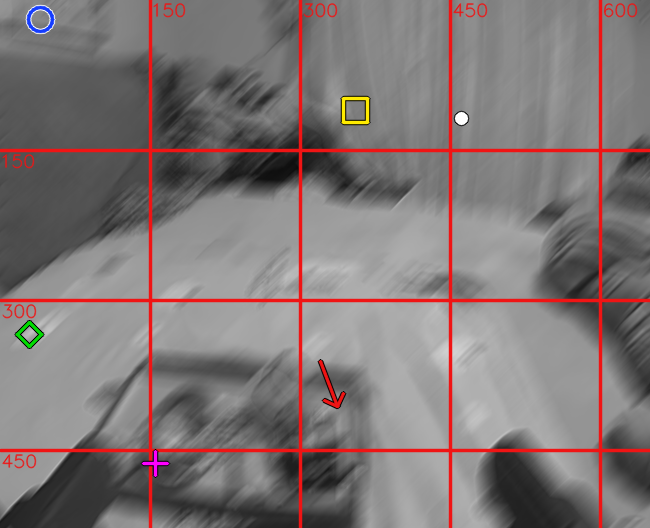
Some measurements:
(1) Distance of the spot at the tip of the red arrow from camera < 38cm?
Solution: no
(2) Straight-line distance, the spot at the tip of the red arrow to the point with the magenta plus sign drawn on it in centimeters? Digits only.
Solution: 24.5
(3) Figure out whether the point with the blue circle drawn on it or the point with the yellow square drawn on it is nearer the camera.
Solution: point with the blue circle drawn on it
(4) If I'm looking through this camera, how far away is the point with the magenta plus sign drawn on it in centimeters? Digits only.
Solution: 41.1
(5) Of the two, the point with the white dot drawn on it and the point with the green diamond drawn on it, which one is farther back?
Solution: point with the white dot drawn on it
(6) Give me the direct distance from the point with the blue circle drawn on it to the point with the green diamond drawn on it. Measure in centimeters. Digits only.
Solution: 118.6
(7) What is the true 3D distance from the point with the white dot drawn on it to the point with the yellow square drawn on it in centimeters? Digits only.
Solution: 64.5
